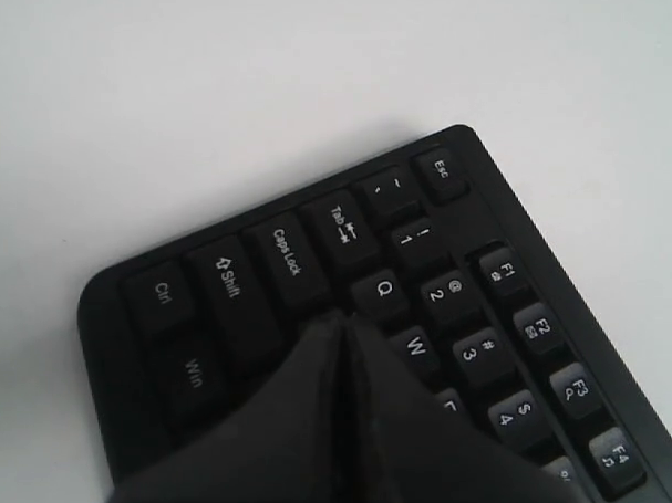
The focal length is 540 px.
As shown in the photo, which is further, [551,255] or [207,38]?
[207,38]

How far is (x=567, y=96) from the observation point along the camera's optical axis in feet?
0.705

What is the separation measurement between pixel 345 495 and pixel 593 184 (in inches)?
5.54

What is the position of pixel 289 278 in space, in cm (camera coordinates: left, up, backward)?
(1.4, -0.8, -16.2)

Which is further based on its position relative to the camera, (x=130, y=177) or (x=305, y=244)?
(x=130, y=177)

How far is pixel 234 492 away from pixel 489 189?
145 mm

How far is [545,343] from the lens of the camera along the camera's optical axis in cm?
15.9

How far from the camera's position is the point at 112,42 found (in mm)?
208

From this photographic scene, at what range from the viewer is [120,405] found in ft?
0.501

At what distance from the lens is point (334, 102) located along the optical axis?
20.6 centimetres

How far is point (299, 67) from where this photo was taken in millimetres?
210

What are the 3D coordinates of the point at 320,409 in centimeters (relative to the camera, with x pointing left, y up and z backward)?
(0.2, -2.2, -7.8)

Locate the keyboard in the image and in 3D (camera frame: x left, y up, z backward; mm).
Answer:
[259, 263], at (23, -4, -164)

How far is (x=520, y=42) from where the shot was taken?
222 millimetres

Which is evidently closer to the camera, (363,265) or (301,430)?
(301,430)

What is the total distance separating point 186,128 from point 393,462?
0.540 feet

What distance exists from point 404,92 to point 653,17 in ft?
0.385

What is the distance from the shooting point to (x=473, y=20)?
0.224m
